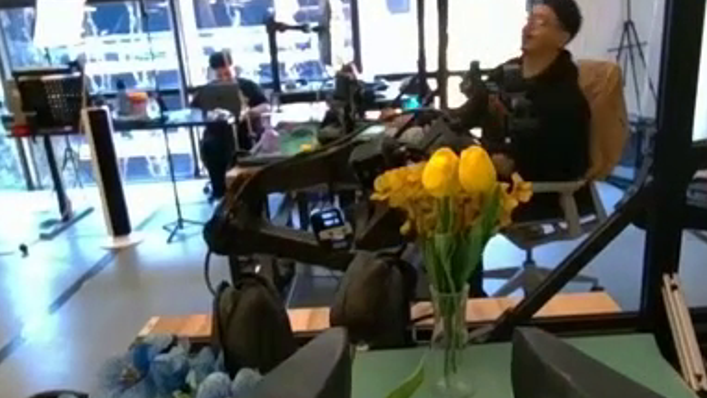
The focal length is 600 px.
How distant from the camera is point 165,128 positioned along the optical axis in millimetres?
4114

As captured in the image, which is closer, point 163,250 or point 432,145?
point 432,145

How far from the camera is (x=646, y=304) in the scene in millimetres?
781

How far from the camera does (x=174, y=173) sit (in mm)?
4362

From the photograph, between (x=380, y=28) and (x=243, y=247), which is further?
(x=380, y=28)

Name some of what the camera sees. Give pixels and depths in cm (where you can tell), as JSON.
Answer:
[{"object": "clear vase", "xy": [448, 356]}, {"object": "seated person", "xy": [546, 91], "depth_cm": 223.9}]

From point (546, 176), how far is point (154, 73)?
316.5 centimetres

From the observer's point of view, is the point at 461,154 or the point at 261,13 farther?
the point at 261,13

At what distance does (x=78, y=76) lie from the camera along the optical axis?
3883 millimetres

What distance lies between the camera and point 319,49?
14.553 ft

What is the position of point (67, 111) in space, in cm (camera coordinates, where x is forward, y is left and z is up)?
(388.2, 179.2, 53.8)

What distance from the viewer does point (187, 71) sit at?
447.1 cm

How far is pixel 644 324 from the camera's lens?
2.590 ft

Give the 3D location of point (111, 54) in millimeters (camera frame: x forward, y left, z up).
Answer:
(4443, 1720, 1021)

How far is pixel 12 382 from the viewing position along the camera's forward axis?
2.335 metres

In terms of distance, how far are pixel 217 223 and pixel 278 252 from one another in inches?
3.68

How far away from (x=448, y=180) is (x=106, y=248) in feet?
11.931

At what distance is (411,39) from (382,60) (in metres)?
0.255
